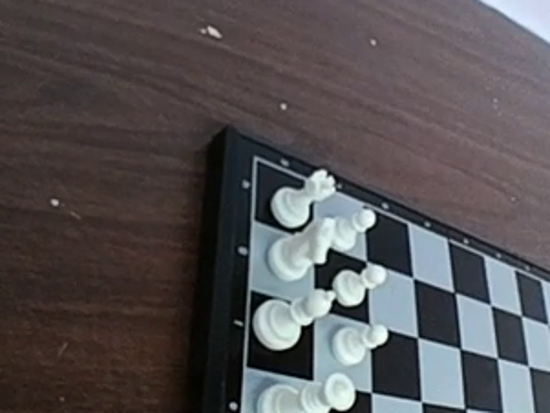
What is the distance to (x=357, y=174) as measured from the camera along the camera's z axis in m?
0.337

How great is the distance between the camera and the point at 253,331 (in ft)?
0.759

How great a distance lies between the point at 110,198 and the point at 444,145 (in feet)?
0.822

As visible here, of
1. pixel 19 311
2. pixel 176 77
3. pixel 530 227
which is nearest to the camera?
pixel 19 311

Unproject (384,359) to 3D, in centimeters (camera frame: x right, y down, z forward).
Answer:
(4.9, 6.8, 26.5)

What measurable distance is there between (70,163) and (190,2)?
13.3cm

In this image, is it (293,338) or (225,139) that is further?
(225,139)

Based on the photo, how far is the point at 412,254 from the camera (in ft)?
1.009

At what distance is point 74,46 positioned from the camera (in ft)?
0.856

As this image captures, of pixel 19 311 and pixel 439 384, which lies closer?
pixel 19 311

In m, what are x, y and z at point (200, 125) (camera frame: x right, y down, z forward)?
(-0.035, -0.038, 0.285)

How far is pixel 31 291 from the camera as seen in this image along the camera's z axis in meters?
0.204

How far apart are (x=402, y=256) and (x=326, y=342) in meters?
0.075

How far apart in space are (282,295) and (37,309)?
9.7 cm

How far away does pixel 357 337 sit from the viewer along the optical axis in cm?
25.1

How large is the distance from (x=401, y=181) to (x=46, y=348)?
230mm

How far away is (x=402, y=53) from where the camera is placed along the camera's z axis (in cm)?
43.0

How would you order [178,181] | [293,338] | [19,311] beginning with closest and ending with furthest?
[19,311], [293,338], [178,181]

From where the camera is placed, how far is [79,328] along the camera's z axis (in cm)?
20.9

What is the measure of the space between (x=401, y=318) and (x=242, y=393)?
0.098m

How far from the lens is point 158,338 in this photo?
22.5cm

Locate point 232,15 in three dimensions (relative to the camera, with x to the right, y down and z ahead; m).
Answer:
(-0.023, -0.108, 0.336)

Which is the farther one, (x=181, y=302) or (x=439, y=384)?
(x=439, y=384)
